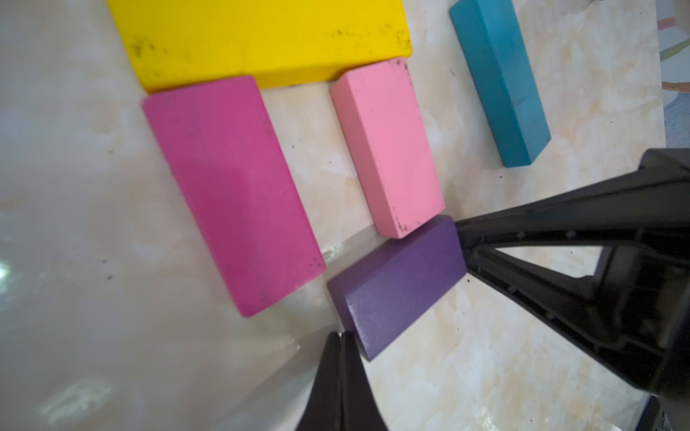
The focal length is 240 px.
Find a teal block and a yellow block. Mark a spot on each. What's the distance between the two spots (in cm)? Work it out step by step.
Teal block: pixel (485, 20), depth ≈ 11.4 cm
Yellow block: pixel (288, 42), depth ≈ 7.0 cm
Gap in the image plane ≈ 9.2 cm
Depth gap = 11.4 − 7.0 = 4.4 cm
Distance = √(gap in the image plane² + depth gap²) = √(9.2² + 4.4²) = 10.2 cm
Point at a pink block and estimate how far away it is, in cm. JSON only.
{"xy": [209, 121], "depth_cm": 6.2}
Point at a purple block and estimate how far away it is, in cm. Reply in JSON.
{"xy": [389, 288], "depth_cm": 8.9}
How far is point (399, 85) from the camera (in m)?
0.090
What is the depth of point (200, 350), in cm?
7.5
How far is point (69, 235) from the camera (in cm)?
6.1
